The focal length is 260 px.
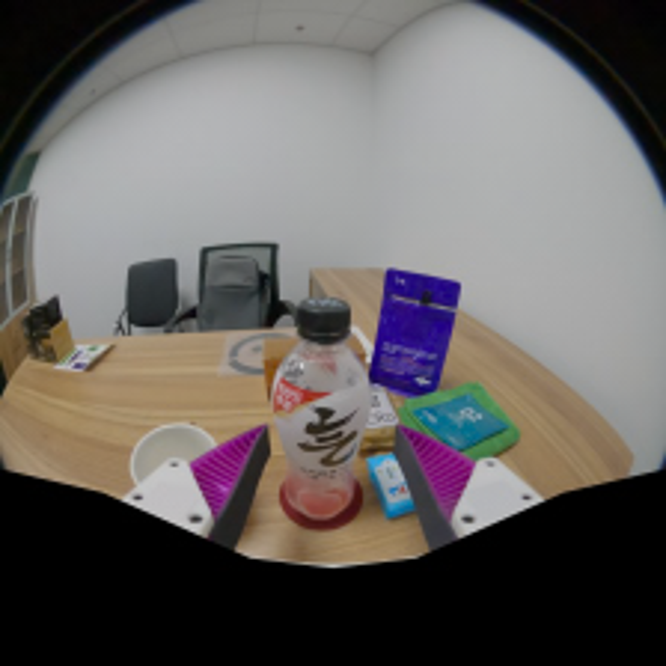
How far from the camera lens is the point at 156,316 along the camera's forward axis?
1.249 metres

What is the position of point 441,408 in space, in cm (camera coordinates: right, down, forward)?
(15.4, 10.9, 33.8)

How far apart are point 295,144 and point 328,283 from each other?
1057mm

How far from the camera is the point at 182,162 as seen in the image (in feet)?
3.860

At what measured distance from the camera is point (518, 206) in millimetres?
562

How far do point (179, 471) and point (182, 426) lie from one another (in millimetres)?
151

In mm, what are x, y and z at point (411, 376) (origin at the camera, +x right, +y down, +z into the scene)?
(127, 71, 405)

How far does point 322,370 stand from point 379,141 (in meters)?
1.777

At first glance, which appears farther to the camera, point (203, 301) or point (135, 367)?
point (203, 301)

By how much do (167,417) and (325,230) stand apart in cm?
152.7

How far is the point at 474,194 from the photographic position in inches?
29.09

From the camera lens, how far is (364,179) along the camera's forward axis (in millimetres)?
1526

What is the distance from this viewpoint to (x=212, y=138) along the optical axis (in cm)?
116.7

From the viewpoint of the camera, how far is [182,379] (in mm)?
412

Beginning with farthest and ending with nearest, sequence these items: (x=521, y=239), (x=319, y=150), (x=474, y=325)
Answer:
(x=319, y=150), (x=474, y=325), (x=521, y=239)

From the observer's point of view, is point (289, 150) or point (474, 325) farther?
point (289, 150)

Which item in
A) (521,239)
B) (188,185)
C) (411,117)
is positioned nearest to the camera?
(521,239)

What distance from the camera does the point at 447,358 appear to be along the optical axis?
0.537 meters

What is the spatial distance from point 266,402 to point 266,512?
0.189 metres

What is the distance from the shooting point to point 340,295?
0.918 meters

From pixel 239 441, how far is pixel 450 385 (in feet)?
1.375

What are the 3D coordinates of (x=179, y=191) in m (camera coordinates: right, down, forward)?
(-0.981, -0.896, 1.257)

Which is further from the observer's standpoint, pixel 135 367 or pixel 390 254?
pixel 390 254
